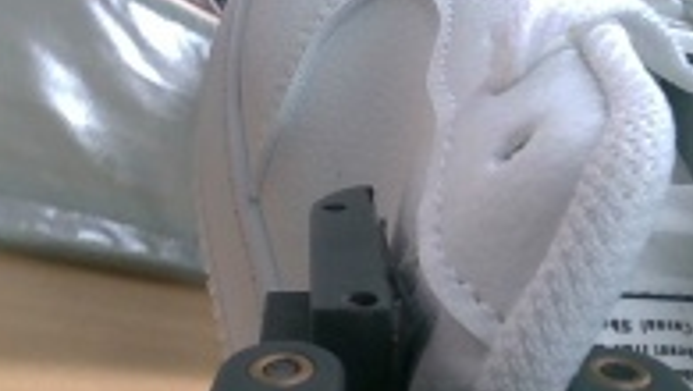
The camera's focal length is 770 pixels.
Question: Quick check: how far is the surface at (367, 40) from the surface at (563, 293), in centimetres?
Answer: 8.1 centimetres

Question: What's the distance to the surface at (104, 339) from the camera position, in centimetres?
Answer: 31.5 centimetres

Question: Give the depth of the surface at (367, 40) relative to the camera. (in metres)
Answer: 0.147 metres

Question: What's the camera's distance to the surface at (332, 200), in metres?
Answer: 0.115 metres

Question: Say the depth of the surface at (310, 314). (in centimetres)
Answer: 8.6 centimetres

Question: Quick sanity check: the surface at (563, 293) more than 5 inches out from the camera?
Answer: no

